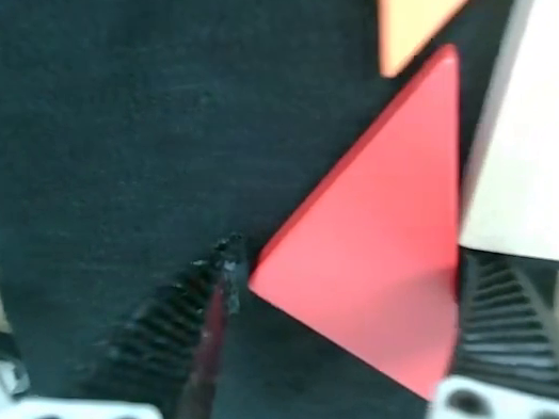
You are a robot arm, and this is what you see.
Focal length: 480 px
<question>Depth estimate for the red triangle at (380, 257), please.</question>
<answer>108 millimeters from the camera.</answer>
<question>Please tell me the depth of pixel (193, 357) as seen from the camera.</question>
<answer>The depth is 91 millimeters.</answer>
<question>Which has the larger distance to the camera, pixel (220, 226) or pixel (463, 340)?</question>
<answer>Pixel (220, 226) is the more distant one.</answer>
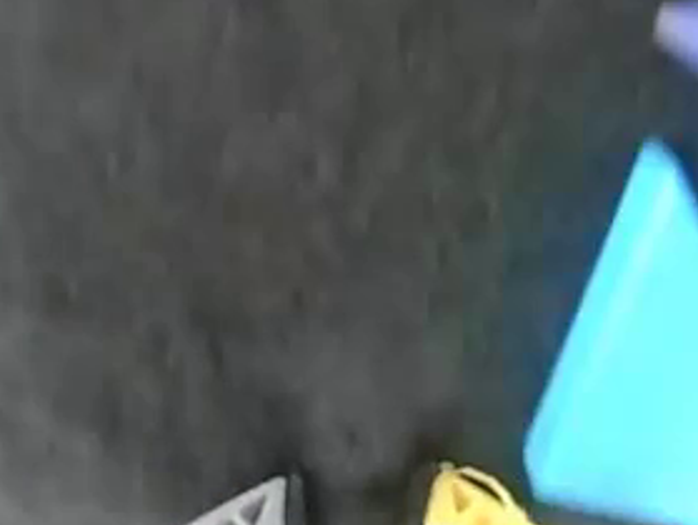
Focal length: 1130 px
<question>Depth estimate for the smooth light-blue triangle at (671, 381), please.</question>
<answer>119 millimeters from the camera.</answer>
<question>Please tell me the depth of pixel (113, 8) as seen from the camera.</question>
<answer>The depth is 109 millimeters.</answer>
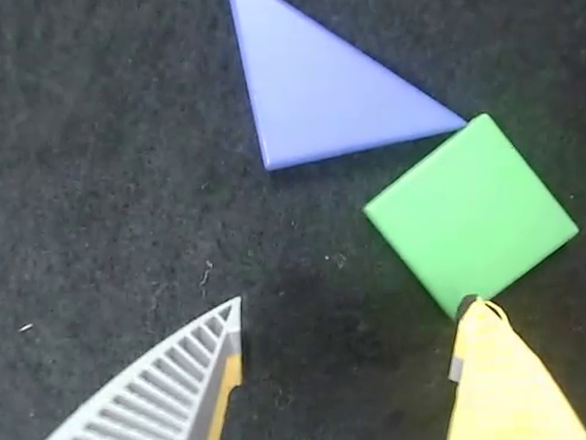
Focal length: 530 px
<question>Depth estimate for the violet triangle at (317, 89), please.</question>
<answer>131 millimeters from the camera.</answer>
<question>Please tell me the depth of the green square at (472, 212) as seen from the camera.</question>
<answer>The depth is 130 millimeters.</answer>
